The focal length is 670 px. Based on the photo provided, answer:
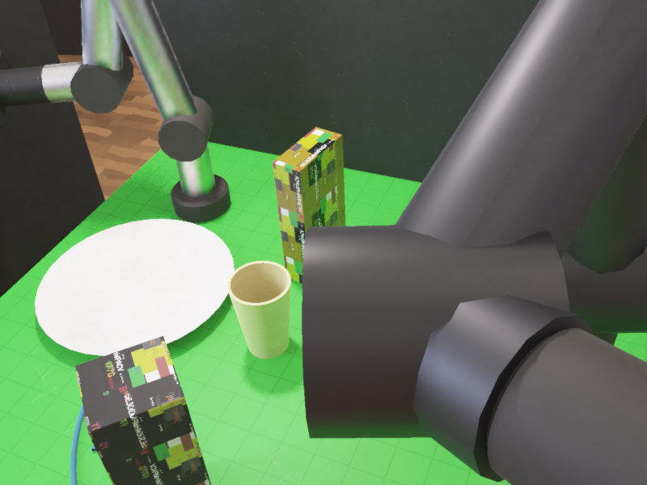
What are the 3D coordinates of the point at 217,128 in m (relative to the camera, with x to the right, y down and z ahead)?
(-0.176, -0.188, 1.104)

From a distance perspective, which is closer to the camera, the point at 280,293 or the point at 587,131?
the point at 587,131

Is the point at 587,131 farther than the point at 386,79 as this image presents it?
No

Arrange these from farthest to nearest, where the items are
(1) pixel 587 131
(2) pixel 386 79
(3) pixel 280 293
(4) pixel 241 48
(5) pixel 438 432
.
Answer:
(4) pixel 241 48 > (2) pixel 386 79 > (3) pixel 280 293 > (1) pixel 587 131 > (5) pixel 438 432

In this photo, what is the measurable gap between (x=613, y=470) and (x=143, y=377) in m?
0.36

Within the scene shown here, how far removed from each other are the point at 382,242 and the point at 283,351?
18.66 inches

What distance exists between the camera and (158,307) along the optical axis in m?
0.83

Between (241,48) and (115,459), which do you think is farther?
(241,48)

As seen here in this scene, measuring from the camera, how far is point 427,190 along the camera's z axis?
1.107 feet

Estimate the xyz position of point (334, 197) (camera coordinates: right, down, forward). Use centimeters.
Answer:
(1.3, -5.5, 82.3)

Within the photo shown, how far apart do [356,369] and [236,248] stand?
638 millimetres

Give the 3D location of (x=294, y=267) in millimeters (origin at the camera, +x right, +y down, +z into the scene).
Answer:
(-36, 32, 843)

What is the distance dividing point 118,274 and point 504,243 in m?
0.67

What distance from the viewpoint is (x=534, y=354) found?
268mm

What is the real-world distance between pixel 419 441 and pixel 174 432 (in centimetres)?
27.0

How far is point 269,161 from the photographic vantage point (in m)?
1.08

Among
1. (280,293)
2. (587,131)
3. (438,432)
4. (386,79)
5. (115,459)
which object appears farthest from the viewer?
(386,79)

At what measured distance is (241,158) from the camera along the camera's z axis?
108.6 centimetres

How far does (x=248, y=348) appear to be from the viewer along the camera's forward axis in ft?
2.55

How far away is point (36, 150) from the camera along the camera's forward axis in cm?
117.3

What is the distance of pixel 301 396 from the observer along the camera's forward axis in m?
0.72

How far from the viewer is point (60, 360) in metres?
0.78

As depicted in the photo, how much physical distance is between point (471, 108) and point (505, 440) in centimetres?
17.9
